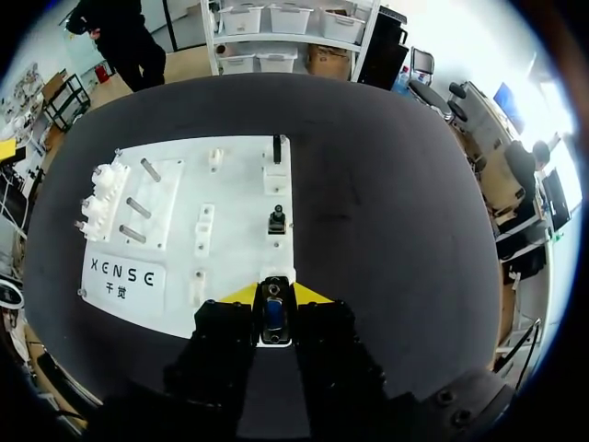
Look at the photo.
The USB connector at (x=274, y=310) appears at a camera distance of 9.5 cm.
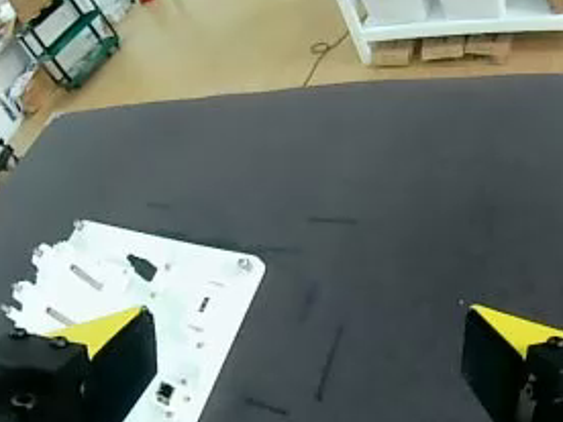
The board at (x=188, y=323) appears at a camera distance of 33.1 cm.
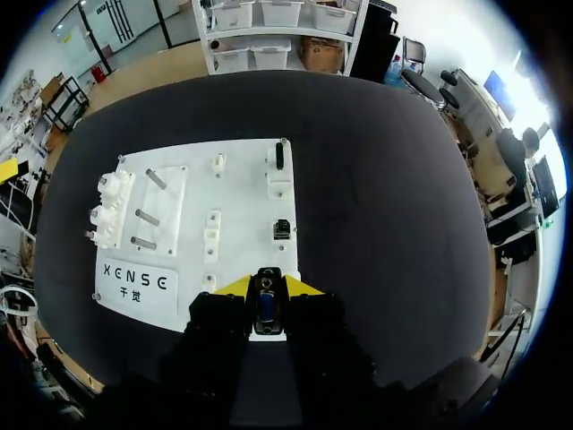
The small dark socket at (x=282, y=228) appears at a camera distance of 18.1 cm.
